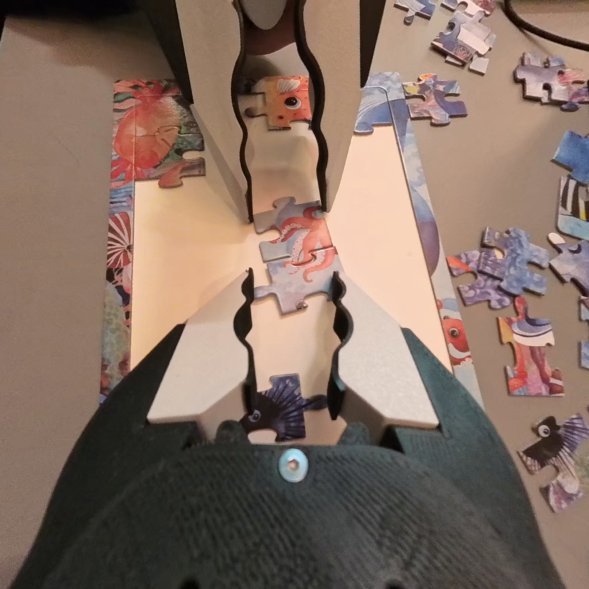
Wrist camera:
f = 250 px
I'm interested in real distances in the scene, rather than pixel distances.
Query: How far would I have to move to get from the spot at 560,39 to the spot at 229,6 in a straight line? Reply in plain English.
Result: 0.28 meters or so.
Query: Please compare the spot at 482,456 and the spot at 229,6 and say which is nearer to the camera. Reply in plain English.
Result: The spot at 482,456 is nearer.
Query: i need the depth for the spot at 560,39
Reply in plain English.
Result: Depth: 0.21 meters.
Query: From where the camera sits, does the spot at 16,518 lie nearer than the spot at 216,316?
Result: no
